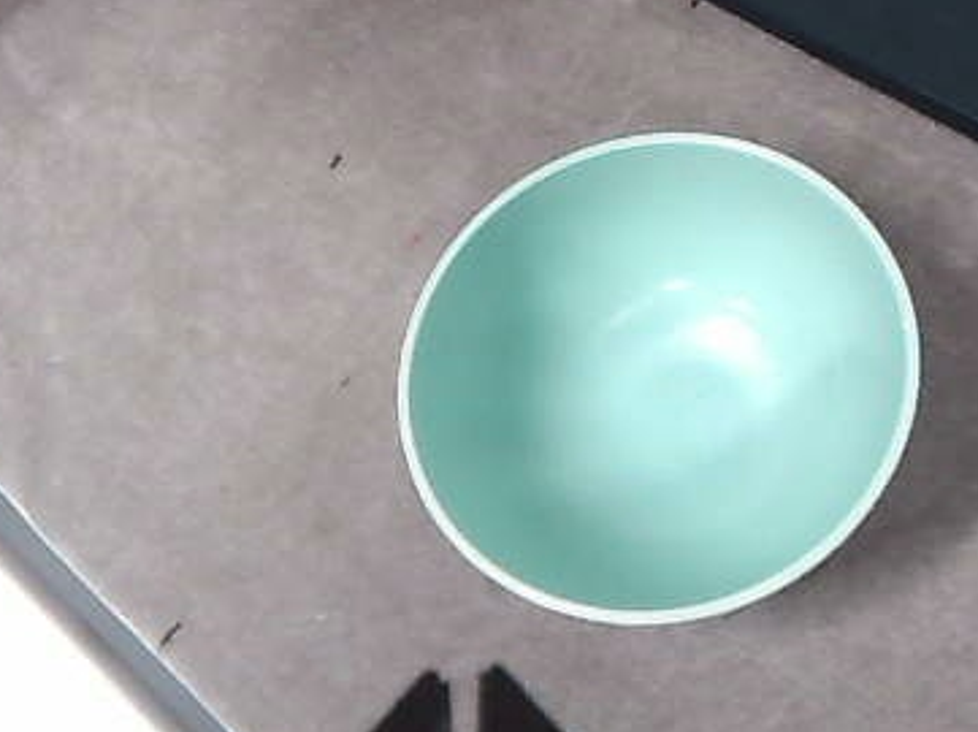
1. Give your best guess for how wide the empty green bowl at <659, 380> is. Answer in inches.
Approx. 4.8 inches.
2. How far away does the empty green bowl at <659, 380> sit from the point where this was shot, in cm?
Approx. 33.8 centimeters.
